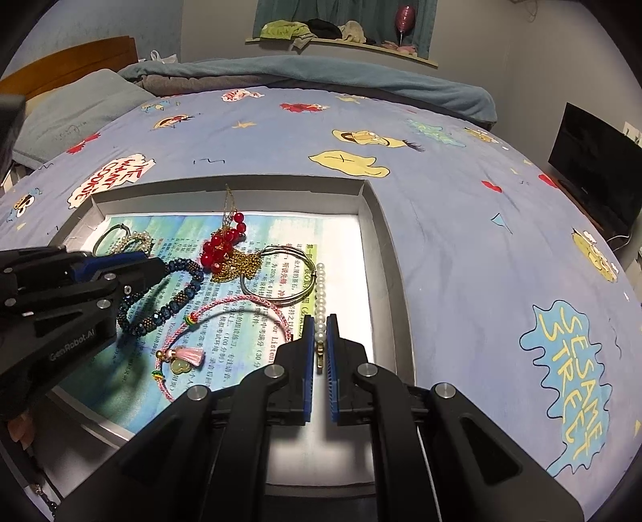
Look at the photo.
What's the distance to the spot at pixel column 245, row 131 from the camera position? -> Its depth is about 38.3cm.
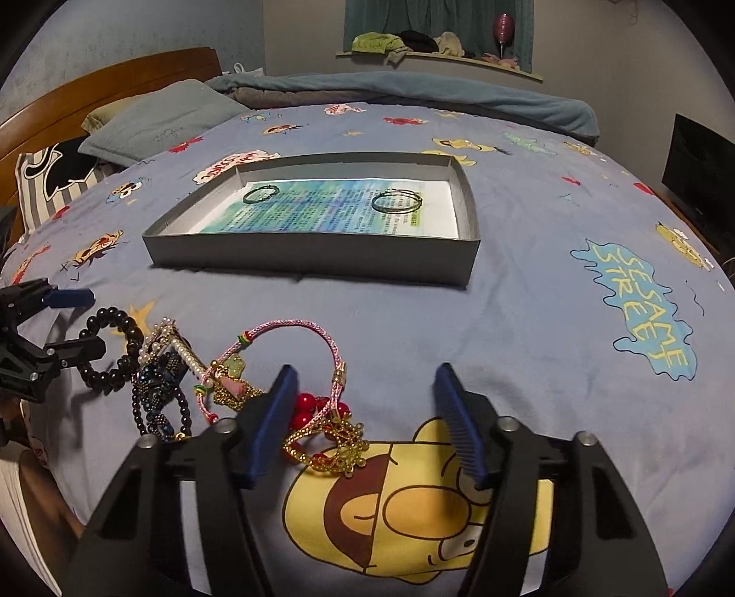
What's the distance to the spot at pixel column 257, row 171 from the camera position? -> Its depth is about 34.0cm.
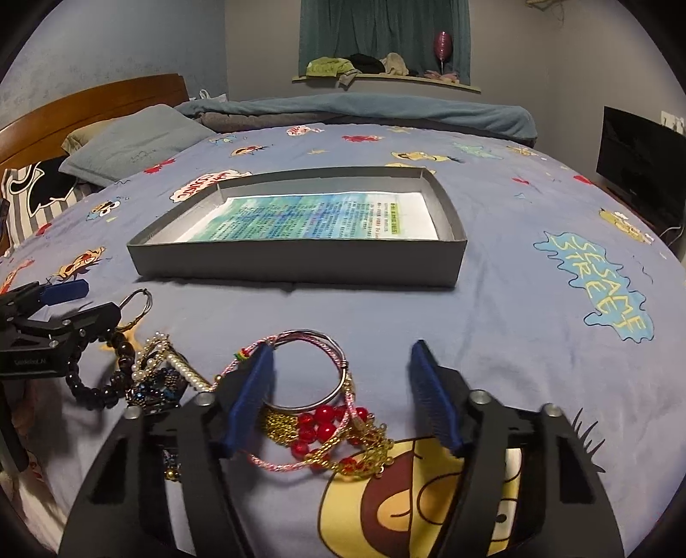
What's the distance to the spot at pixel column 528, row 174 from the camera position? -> Its depth is about 44.5cm.
